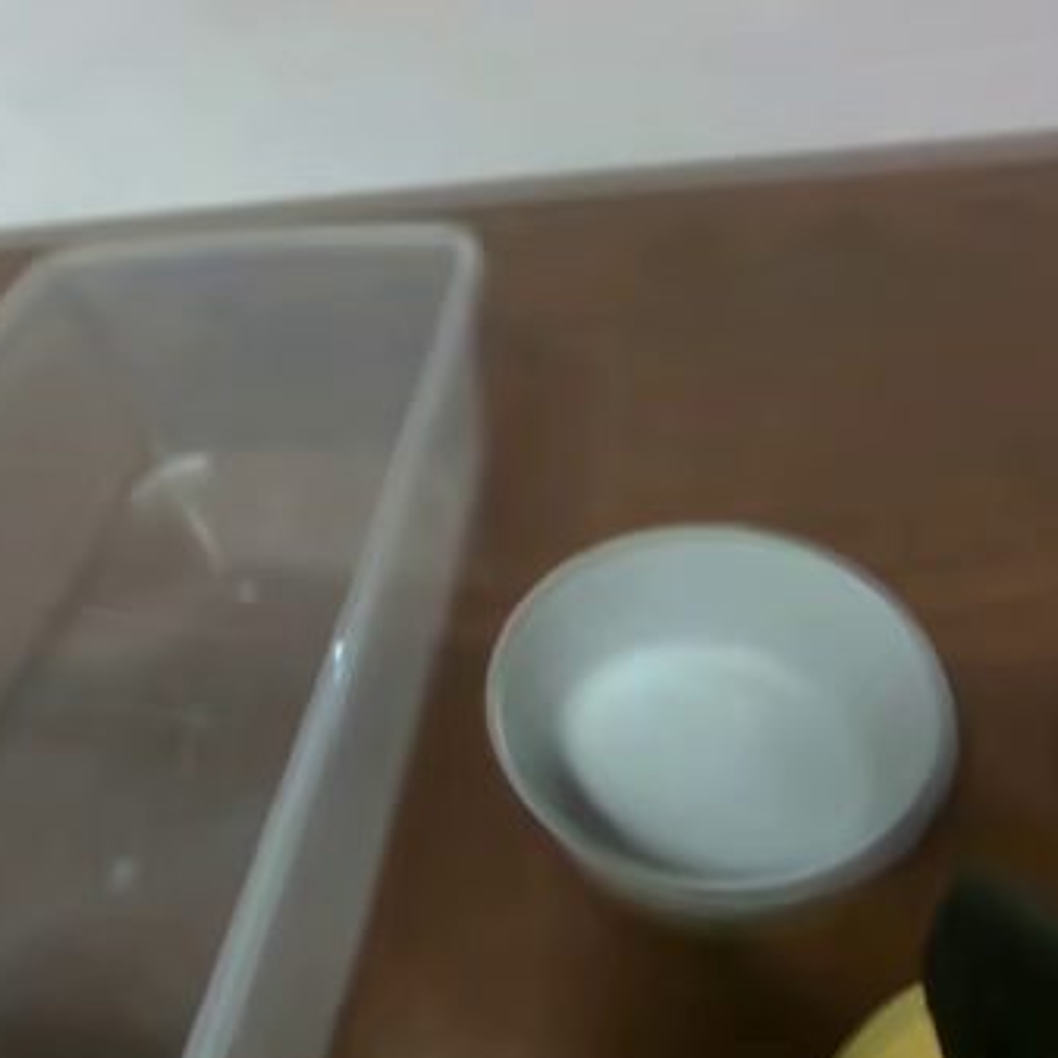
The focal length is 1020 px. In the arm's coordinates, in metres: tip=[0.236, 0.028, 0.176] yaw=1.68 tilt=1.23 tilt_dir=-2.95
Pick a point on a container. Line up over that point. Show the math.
Container: pixel (95, 616)
Going straight down, the gripper lands: below the image
Gap right in the image ~ -0.175 m
Gap up in the image ~ 0.230 m
Image right, in the arm's axes = (cos(yaw), sin(yaw)) = (cos(1.68), sin(1.68)) = (-0.109, 0.994)
Image up, in the arm's axes = (-sin(yaw), cos(yaw)) = (-0.994, -0.109)
Move = gap right * image right + gap up * image up = -0.175 * (-0.109, 0.994) + 0.230 * (-0.994, -0.109) = (-0.210, -0.199) m
New position = tip + move = (0.236, 0.028) + (-0.210, -0.199) = (0.026, -0.171) m
Distance to move = sqrt((-0.210)**2 + (-0.199)**2) = 0.289 m
Lined up already (within 0.02 m)? 0.289 >= 0.02, so no
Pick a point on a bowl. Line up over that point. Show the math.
Bowl: pixel (723, 717)
Going straight down, the gripper lands: below the image
Gap right in the image ~ 0.055 m
Gap up in the image ~ 0.152 m
Image right, in the arm's axes = (cos(yaw), sin(yaw)) = (cos(1.68), sin(1.68)) = (-0.109, 0.994)
Image up, in the arm's axes = (-sin(yaw), cos(yaw)) = (-0.994, -0.109)
Move = gap right * image right + gap up * image up = 0.055 * (-0.109, 0.994) + 0.152 * (-0.994, -0.109) = (-0.157, 0.038) m
New position = tip + move = (0.236, 0.028) + (-0.157, 0.038) = (0.079, 0.066) m
Distance to move = sqrt((-0.157)**2 + 0.038**2) = 0.162 m
Lined up already (within 0.02 m)? 0.162 >= 0.02, so no
